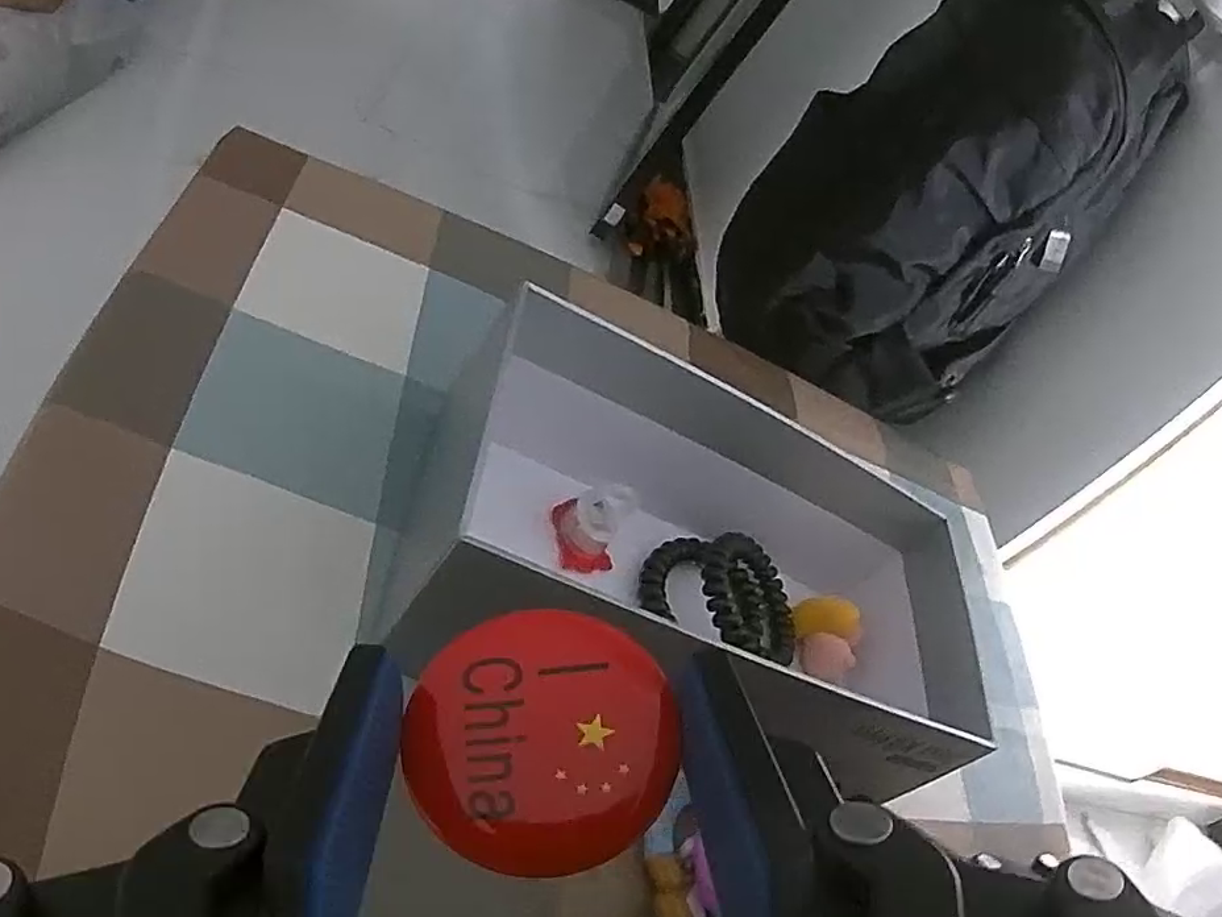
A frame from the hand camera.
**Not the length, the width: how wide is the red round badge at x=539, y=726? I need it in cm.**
approx. 3.7 cm

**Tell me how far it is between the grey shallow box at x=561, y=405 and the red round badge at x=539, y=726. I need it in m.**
approx. 0.167 m

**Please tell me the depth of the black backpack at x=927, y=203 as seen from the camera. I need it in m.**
approx. 0.498 m

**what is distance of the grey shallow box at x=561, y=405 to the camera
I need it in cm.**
approx. 26.1 cm

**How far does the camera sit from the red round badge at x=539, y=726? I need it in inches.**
approx. 4.1 in

